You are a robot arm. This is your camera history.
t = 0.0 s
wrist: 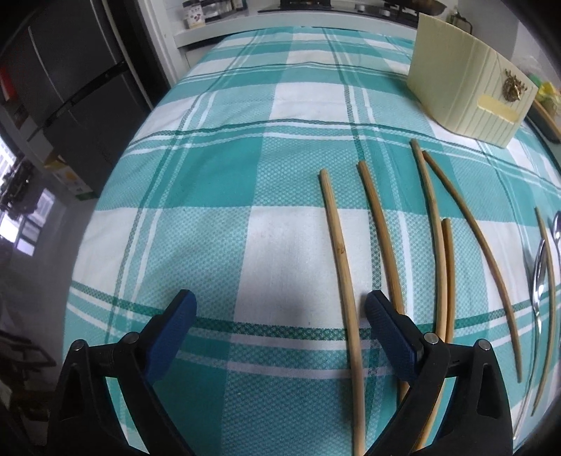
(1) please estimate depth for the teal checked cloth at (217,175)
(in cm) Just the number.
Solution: 15.8
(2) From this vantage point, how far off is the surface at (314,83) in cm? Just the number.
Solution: 21.4
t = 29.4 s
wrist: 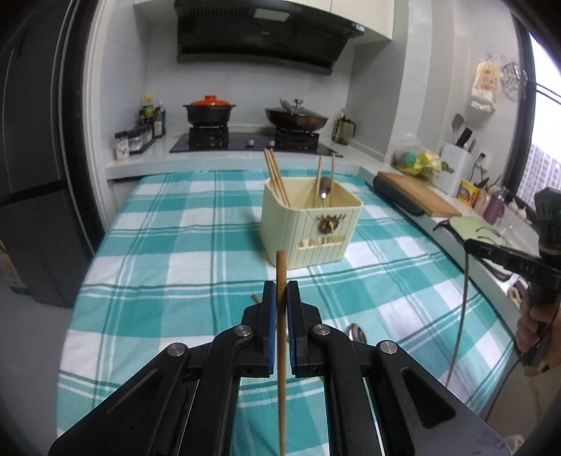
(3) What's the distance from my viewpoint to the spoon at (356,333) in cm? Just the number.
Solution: 25.9
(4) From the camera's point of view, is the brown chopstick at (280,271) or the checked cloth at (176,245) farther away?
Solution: checked cloth
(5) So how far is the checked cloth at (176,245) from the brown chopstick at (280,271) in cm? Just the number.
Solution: 32.2
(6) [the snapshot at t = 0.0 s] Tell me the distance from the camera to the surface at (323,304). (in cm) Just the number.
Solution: 11.0
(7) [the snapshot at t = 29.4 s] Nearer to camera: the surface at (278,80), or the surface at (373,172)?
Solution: surface at (373,172)
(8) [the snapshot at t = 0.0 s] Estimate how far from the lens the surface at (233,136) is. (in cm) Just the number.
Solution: 17.8
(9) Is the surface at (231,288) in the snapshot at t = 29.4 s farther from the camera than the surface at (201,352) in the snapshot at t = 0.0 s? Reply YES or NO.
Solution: YES
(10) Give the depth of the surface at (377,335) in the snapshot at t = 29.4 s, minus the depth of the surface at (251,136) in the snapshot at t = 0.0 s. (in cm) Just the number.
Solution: 10.8
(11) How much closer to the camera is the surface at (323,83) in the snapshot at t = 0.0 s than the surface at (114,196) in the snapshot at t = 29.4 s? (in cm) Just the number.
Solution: 43.4
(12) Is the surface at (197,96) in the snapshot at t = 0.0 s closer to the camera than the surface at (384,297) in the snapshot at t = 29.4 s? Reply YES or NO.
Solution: YES
